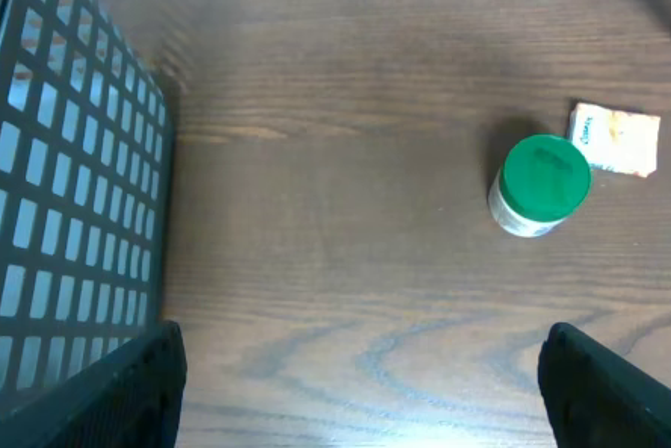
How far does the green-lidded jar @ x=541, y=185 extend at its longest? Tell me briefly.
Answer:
89 mm, roughly.
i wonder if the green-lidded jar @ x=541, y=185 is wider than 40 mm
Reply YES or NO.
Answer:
YES
